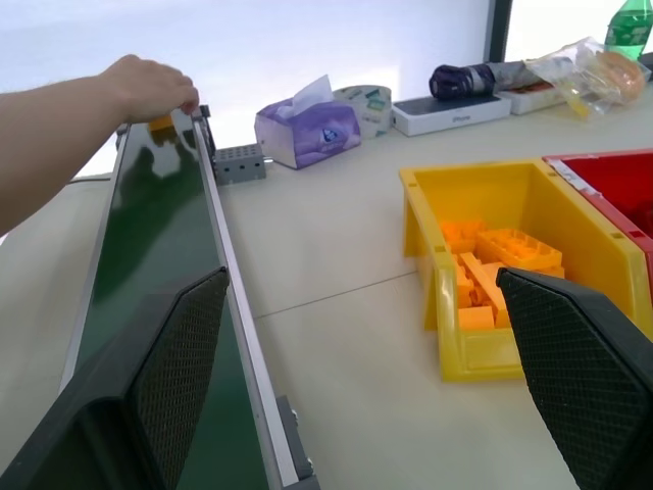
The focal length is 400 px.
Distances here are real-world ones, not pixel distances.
Estimate the distance that separates the point at 16,356 and the point at 136,331. Tell me briefly.
319 millimetres
Less than 500 millimetres from the camera: is that where the point at 202,231 is? Answer yes or no.
yes
Estimate the distance from the camera to the point at 344,282. Tell me briefly.
Looks like 344 millimetres.
I need to know which of the point at 166,70 and the point at 136,331 is farther from the camera. Answer in a sentence.
The farther one is the point at 166,70.
Note to self: check how much farther the point at 452,288 is from the camera than the point at 584,438. Tell me briefly.
Estimated 160 millimetres.
Camera-to-point at 16,356 range? Answer in a sentence.
Its depth is about 304 millimetres.
